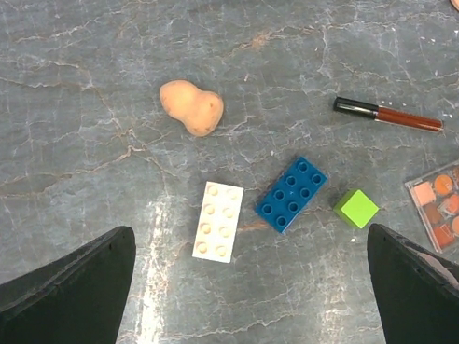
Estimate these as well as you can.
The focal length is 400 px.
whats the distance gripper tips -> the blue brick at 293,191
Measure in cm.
20.6
